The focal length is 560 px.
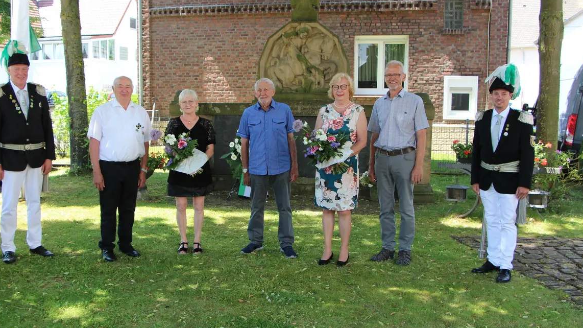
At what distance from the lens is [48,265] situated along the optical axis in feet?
19.4

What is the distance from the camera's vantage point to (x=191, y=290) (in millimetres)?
5304

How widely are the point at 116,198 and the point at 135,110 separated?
102 cm

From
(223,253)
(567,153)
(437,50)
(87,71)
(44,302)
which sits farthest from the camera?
(87,71)

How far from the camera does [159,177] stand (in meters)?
12.7

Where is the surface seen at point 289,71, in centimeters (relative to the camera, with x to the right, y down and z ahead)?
(-5, -172, 1044)

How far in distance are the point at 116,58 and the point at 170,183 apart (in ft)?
108

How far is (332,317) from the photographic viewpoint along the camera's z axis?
4702mm

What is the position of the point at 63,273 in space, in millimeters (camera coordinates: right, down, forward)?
(-2375, 1143, 5683)

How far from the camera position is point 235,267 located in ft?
19.8

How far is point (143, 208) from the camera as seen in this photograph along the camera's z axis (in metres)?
9.17

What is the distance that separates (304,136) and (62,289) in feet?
9.59

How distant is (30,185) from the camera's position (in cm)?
611

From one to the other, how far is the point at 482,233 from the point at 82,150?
920cm

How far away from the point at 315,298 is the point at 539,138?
6066mm

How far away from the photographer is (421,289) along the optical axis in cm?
548

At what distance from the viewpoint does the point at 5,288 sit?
513 cm

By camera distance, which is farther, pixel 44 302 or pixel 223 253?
pixel 223 253

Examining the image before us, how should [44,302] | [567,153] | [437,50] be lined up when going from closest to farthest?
[44,302] < [567,153] < [437,50]

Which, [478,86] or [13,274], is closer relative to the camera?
[13,274]

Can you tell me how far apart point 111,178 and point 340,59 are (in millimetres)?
5592

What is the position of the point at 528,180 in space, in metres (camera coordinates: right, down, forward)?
(2.24, 0.16, 5.52)

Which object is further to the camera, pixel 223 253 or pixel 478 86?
pixel 478 86
